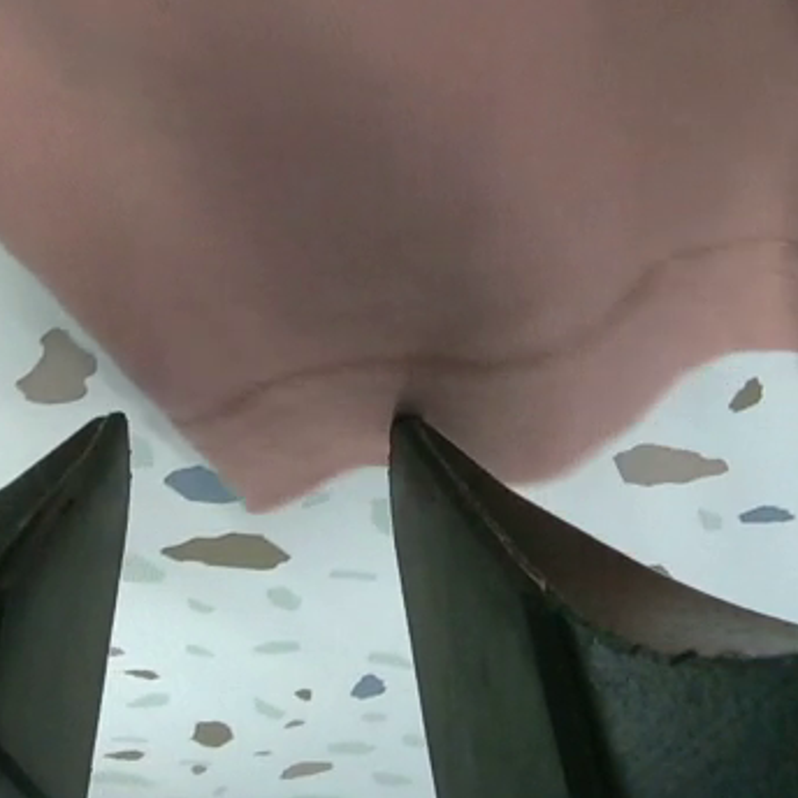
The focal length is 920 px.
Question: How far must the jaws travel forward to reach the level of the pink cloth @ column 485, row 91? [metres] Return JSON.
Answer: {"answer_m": 0.015}

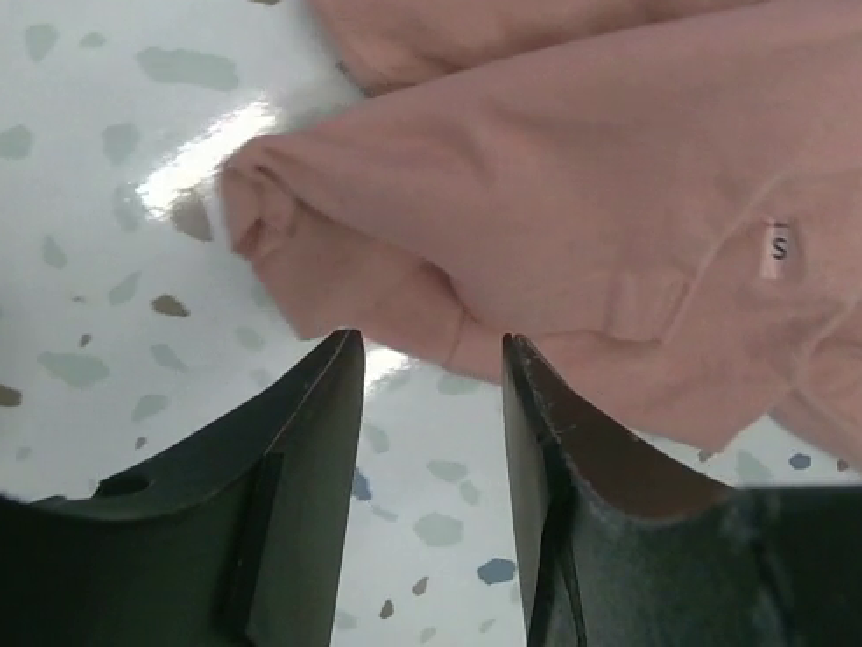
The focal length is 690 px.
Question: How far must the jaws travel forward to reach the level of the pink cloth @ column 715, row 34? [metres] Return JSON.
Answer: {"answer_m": 0.079}

